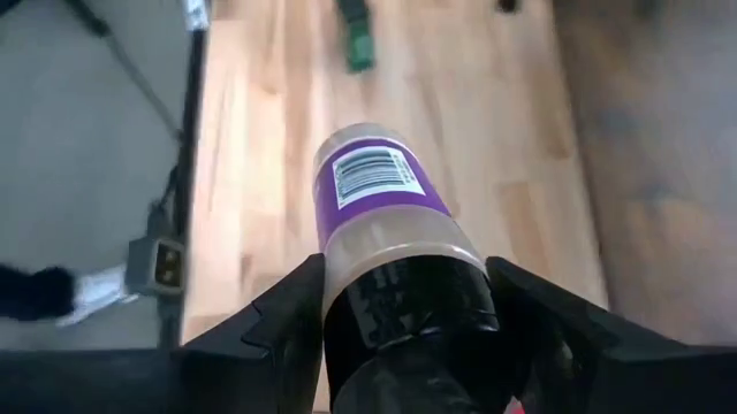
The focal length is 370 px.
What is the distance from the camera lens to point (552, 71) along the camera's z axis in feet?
1.43

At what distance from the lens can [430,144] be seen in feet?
1.33

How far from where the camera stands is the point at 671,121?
288mm

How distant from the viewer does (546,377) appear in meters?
0.07

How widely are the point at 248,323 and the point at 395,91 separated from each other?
398 mm

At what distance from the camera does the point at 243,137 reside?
41.2 centimetres

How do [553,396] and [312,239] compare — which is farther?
[312,239]

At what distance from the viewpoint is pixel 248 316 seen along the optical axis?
69 millimetres

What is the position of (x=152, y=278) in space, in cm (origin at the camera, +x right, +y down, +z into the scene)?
(-18.6, 5.8, 30.9)

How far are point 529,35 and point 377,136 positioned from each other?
41.0cm

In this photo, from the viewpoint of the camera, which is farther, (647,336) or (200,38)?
(200,38)

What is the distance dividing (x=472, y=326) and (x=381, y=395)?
0.071 feet

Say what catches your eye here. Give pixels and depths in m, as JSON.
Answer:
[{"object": "purple label", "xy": [381, 200], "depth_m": 0.103}, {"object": "green-topped container", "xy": [358, 41], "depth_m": 0.396}]

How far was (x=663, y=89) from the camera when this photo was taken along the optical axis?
0.30 m

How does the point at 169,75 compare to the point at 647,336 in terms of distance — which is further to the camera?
the point at 169,75

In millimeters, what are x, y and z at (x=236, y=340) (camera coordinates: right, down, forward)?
(-23, 21, 60)

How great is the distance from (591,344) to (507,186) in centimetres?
34.4

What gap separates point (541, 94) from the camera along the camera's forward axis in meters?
0.42
